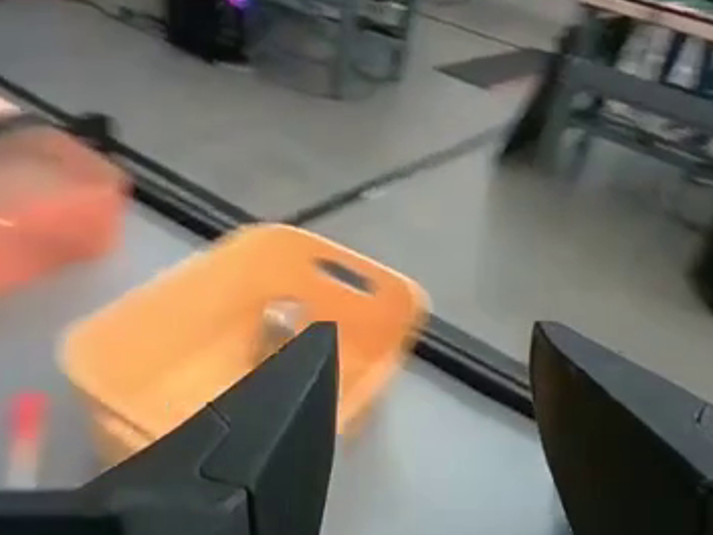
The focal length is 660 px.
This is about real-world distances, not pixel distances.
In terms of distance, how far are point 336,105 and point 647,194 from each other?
5.186ft

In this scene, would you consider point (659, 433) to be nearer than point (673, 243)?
Yes

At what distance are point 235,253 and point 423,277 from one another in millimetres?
1702

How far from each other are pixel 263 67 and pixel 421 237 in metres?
1.802

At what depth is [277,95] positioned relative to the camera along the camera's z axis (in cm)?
333.3

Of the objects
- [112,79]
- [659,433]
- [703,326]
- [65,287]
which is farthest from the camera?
[112,79]

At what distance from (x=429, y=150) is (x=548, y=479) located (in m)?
2.704

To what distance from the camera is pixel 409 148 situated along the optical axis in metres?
3.022

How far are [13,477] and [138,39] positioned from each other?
381.6cm

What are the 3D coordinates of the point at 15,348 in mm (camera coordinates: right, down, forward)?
(-233, 55, 460)

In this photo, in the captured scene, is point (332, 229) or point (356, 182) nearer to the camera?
point (332, 229)

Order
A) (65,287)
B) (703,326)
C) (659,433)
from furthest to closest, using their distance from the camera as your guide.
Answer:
1. (703,326)
2. (65,287)
3. (659,433)

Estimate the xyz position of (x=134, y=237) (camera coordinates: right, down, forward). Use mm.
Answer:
(-197, -28, 594)

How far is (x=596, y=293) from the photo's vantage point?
2218 millimetres

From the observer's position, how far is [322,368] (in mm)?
87

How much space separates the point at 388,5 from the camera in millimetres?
3803

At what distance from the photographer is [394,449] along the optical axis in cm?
43.4

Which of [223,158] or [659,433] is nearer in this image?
[659,433]

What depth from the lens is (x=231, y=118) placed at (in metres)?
3.025

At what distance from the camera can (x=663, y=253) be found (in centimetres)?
253.7

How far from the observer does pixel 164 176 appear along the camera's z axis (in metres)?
2.471

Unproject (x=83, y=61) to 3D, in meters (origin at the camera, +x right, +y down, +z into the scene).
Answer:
(-1.372, -1.042, 3.326)

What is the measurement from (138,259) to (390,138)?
2.613 meters
